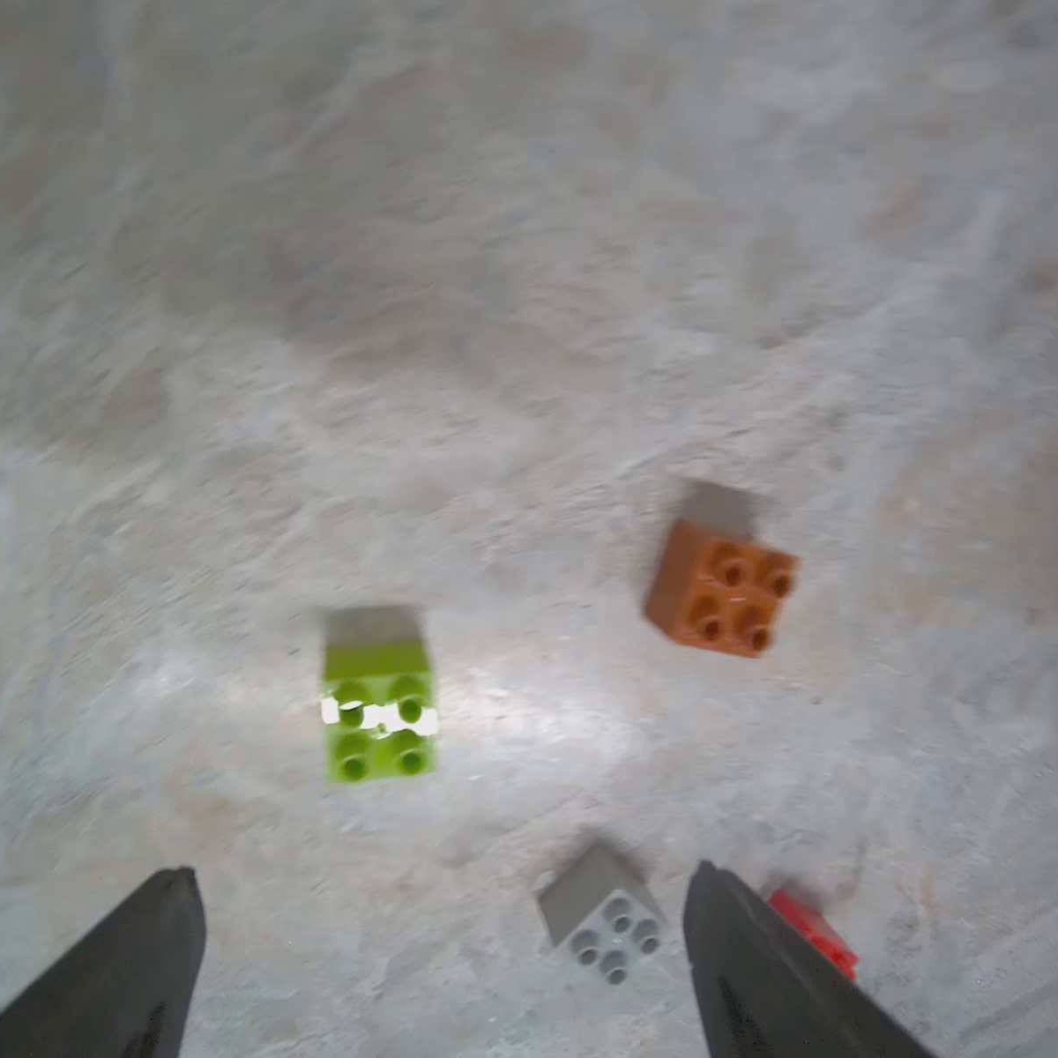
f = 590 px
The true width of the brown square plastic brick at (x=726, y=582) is 4 cm.
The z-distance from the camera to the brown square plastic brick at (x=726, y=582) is 17 cm.
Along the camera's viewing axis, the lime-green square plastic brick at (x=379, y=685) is 16 cm out.
